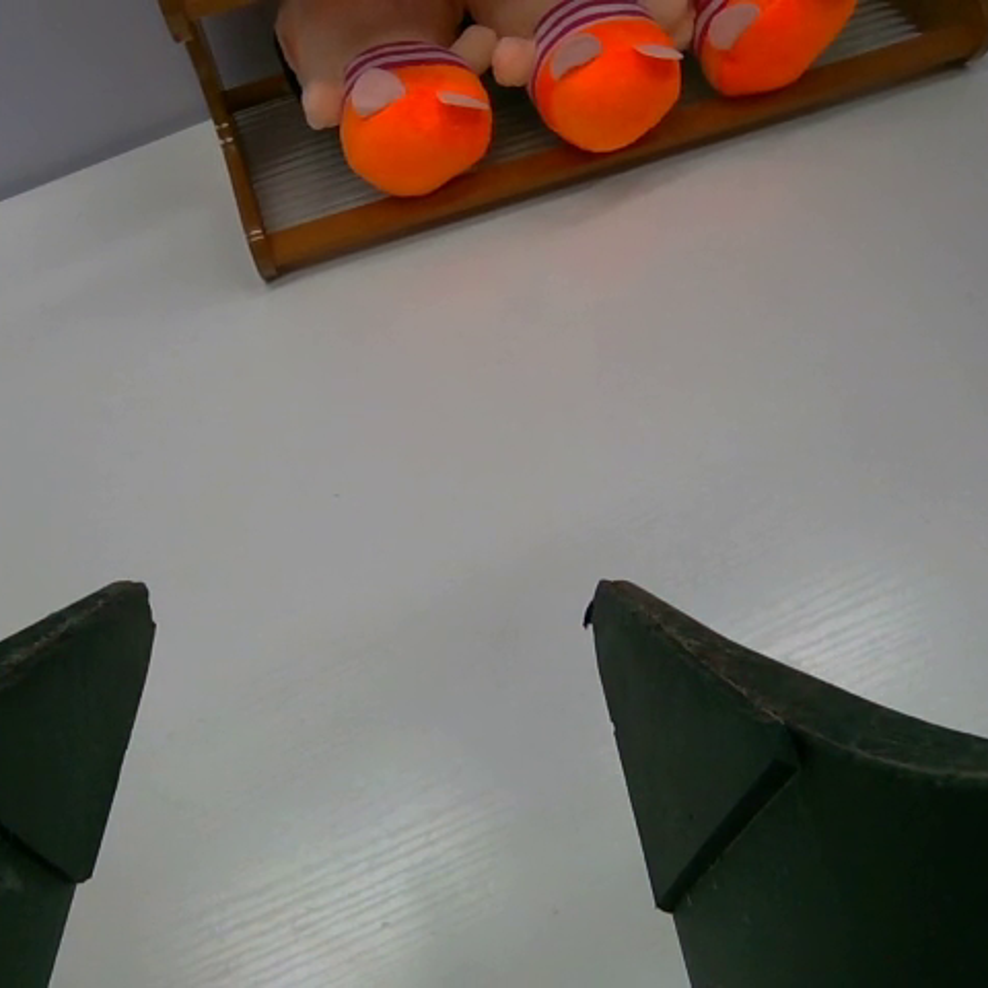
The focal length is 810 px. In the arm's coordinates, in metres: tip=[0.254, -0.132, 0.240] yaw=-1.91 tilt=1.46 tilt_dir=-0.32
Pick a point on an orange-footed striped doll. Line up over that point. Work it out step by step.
Orange-footed striped doll: at (390, 71)
Where the gripper would land: (471, 829)
Offset right in the image: about -0.018 m
Offset up in the image: about 0.379 m
Image right, in the arm's axes = (cos(yaw), sin(yaw)) = (cos(-1.91), sin(-1.91)) = (-0.333, -0.943)
Image up, in the arm's axes = (-sin(yaw), cos(yaw)) = (0.943, -0.333)
Move = offset right * image right + offset up * image up = -0.018 * (-0.333, -0.943) + 0.379 * (0.943, -0.333) = (0.363, -0.109) m
Target = tip + move = (0.254, -0.132) + (0.363, -0.109) = (0.617, -0.241) m
Length of the move = sqrt(0.363^2 + (-0.109)^2) = 0.379 m
Already lined up (within 0.02 m)? 0.379 >= 0.02, so no
